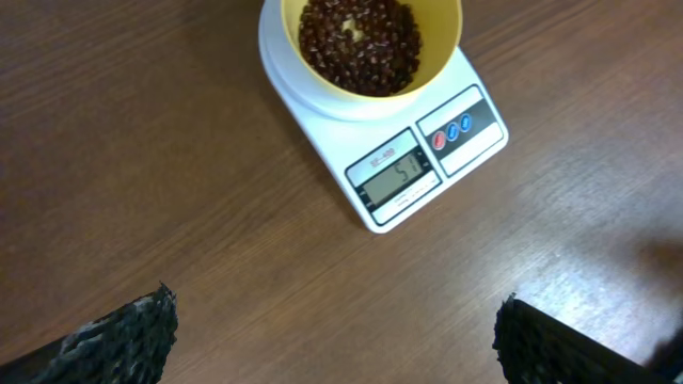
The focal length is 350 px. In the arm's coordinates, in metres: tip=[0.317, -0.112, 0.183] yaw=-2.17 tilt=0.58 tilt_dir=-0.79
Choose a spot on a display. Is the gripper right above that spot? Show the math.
Display: at (403, 170)
Where the gripper would land: (311, 258)
Offset right in the picture ≈ 0.074 m
Offset up in the picture ≈ 0.074 m
Picture right, in the arm's axes = (cos(yaw), sin(yaw)) = (cos(-2.17), sin(-2.17)) = (-0.564, -0.826)
Picture up, in the arm's axes = (-sin(yaw), cos(yaw)) = (0.826, -0.564)
Move = offset right × picture right + offset up × picture up = 0.074 × (-0.564, -0.826) + 0.074 × (0.826, -0.564) = (0.019, -0.103) m
New position = tip + move = (0.317, -0.112) + (0.019, -0.103) = (0.336, -0.215) m
Length of the move = √(0.019² + (-0.103)²) = 0.105 m
Lined up (within 0.02 m)? 0.105 ≥ 0.02, so no
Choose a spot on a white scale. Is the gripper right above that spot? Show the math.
White scale: at (399, 148)
Where the gripper would land: (311, 258)
Offset right in the picture ≈ 0.070 m
Offset up in the picture ≈ 0.090 m
Picture right, in the arm's axes = (cos(yaw), sin(yaw)) = (cos(-2.17), sin(-2.17)) = (-0.564, -0.826)
Picture up, in the arm's axes = (-sin(yaw), cos(yaw)) = (0.826, -0.564)
Move = offset right × picture right + offset up × picture up = 0.070 × (-0.564, -0.826) + 0.090 × (0.826, -0.564) = (0.035, -0.109) m
New position = tip + move = (0.317, -0.112) + (0.035, -0.109) = (0.352, -0.221) m
Length of the move = √(0.035² + (-0.109)²) = 0.114 m
Lined up (within 0.02 m)? 0.114 ≥ 0.02, so no
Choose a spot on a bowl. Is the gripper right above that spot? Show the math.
Bowl: at (440, 16)
Where the gripper would land: (311, 258)
Offset right in the picture ≈ 0.089 m
Offset up in the picture ≈ 0.180 m
Picture right, in the arm's axes = (cos(yaw), sin(yaw)) = (cos(-2.17), sin(-2.17)) = (-0.564, -0.826)
Picture up, in the arm's axes = (-sin(yaw), cos(yaw)) = (0.826, -0.564)
Move = offset right × picture right + offset up × picture up = 0.089 × (-0.564, -0.826) + 0.180 × (0.826, -0.564) = (0.098, -0.175) m
New position = tip + move = (0.317, -0.112) + (0.098, -0.175) = (0.415, -0.287) m
Length of the move = √(0.098² + (-0.175)²) = 0.201 m
Lined up (within 0.02 m)? 0.201 ≥ 0.02, so no
